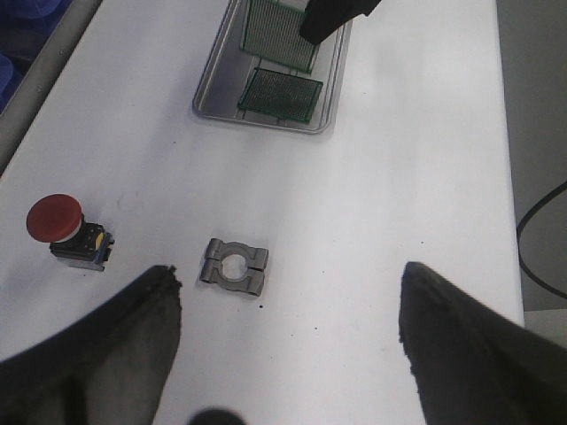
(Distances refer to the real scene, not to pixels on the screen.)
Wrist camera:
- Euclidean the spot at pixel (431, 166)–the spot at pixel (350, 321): 176 millimetres.
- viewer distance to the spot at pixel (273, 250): 387 millimetres.
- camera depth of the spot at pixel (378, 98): 471 millimetres.
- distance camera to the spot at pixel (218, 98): 470 millimetres.
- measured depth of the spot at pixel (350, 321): 355 millimetres.
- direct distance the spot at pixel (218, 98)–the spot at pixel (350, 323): 269 millimetres.
